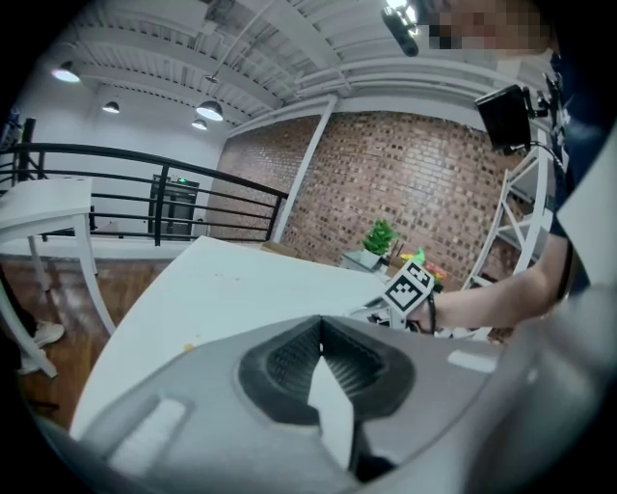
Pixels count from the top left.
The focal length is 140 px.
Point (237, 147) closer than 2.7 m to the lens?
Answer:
Nope
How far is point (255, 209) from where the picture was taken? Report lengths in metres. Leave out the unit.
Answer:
2.70
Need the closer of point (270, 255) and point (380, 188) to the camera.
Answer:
point (270, 255)
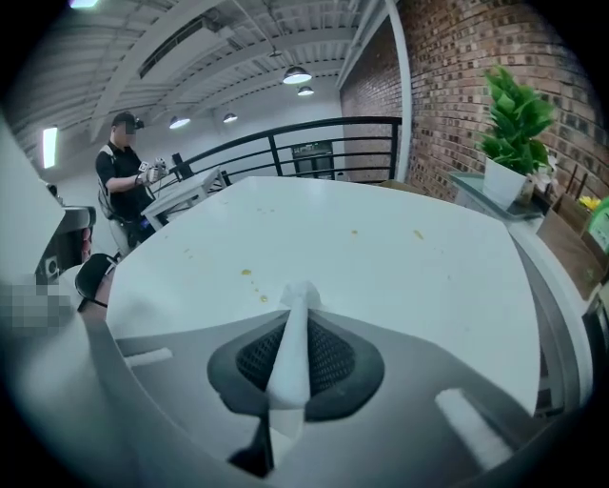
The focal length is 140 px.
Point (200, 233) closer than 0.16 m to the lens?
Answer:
Nope
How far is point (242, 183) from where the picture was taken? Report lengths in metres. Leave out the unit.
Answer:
0.50
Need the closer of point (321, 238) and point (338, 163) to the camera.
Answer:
point (321, 238)
